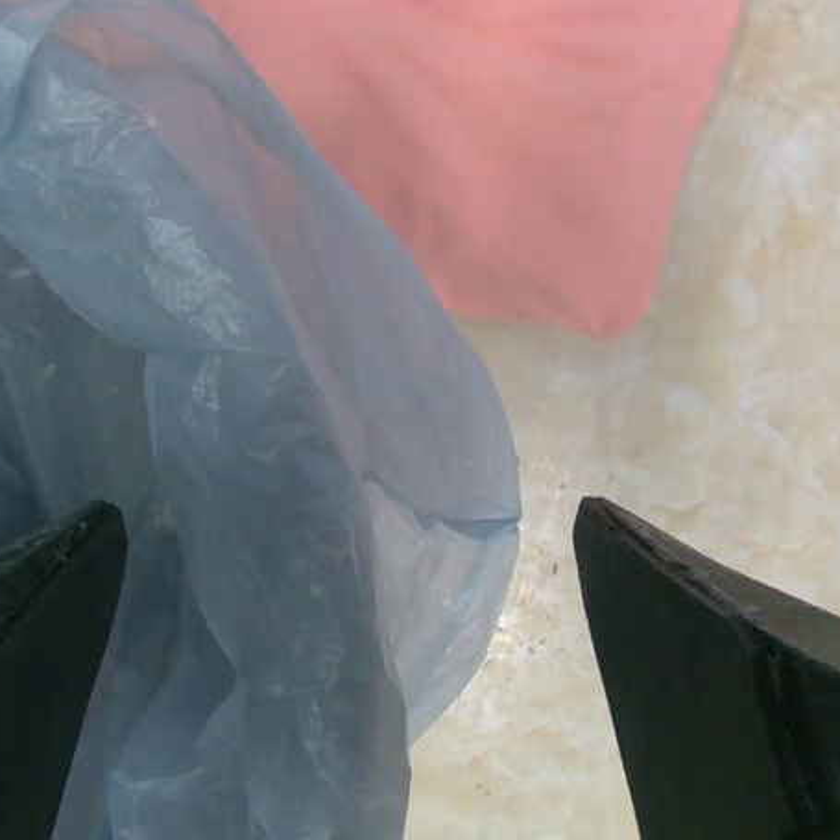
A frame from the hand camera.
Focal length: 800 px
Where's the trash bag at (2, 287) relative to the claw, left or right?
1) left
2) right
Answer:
1
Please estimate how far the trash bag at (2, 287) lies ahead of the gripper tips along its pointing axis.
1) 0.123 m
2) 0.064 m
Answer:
1
